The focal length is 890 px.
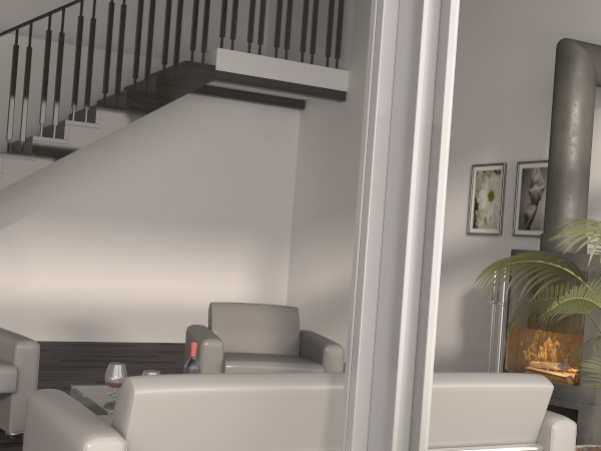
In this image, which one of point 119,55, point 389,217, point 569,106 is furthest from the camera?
point 119,55

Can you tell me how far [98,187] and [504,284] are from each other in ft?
14.6

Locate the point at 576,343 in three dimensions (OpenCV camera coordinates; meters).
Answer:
(1.82, 0.78, 5.92)

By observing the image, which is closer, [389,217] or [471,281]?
[389,217]

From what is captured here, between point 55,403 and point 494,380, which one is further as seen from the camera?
point 494,380

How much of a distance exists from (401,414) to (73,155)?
6.88m

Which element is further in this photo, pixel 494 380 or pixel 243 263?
pixel 243 263

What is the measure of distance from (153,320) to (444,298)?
10.8ft

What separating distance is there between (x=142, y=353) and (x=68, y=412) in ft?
18.3

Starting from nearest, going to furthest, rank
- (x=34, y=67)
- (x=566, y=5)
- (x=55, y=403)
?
(x=55, y=403) → (x=566, y=5) → (x=34, y=67)

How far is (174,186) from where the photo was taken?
373 inches

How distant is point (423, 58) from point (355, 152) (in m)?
6.45

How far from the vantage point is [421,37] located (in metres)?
2.65

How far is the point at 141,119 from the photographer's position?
9278 mm

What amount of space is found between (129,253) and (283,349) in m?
3.48

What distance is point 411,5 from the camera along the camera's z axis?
270 centimetres

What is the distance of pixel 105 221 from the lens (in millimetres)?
9108

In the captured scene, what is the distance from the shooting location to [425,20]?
2648 millimetres

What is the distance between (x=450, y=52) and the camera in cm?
270

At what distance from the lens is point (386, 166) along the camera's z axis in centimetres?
275

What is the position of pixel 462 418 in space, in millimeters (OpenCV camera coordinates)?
(629, 751, 3474)

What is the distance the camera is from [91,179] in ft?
29.6

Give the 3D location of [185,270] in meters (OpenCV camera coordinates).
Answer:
(-1.24, 0.48, 9.55)
